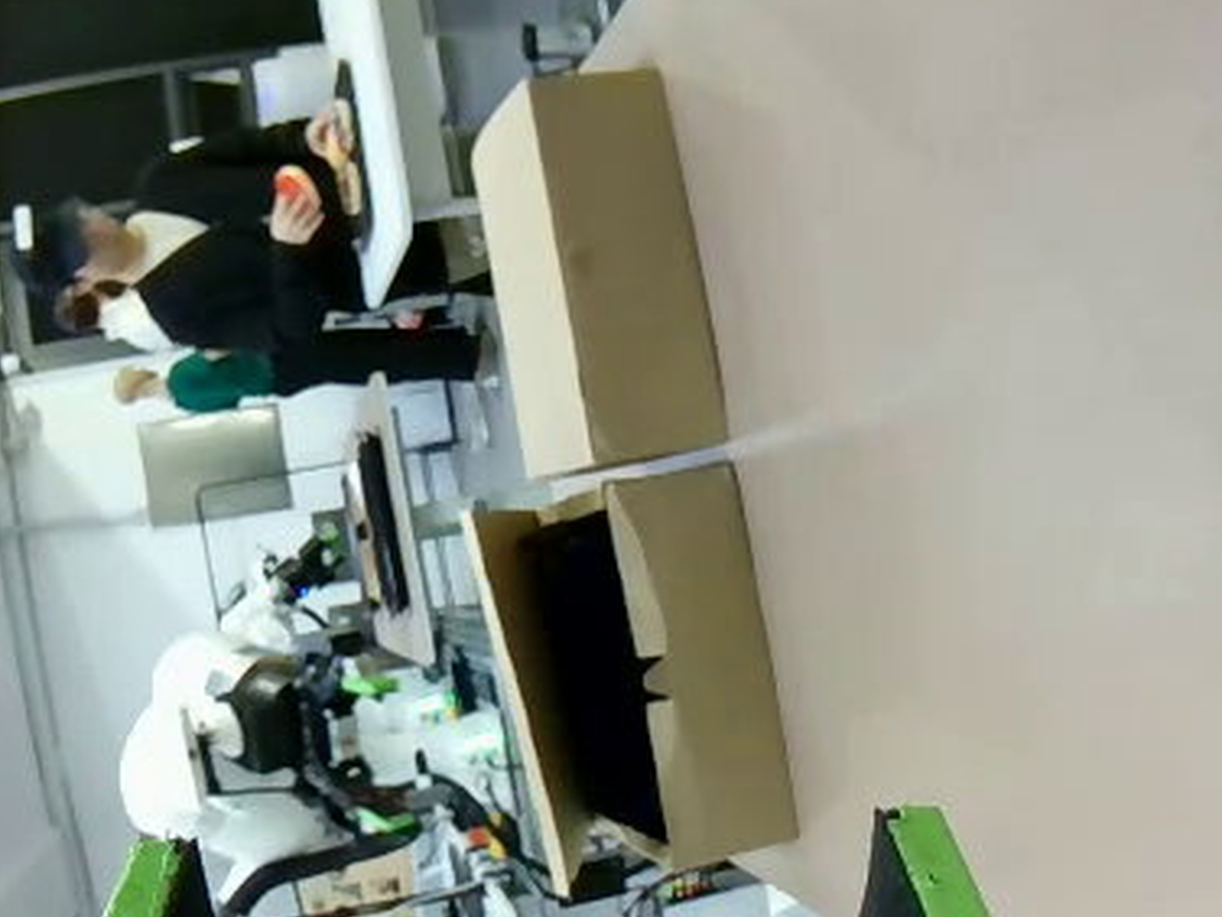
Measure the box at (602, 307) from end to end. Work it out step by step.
True size ~ 23.8 cm
Endpoints: (563, 78), (628, 460)
Size in the image = sqrt((628 - 563)**2 + (460 - 78)**2) = 387 px
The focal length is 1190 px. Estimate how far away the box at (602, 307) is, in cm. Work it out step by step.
Depth = focal length * true size / size in the image = 1190 * 23.8 / 387 = 73.2 cm
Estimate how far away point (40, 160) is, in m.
5.42
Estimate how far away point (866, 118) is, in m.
0.48
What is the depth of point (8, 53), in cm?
529.2
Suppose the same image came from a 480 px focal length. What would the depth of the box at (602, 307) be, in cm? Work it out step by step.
Depth = focal length * true size / size in the image = 480 * 23.8 / 387 = 29.5 cm
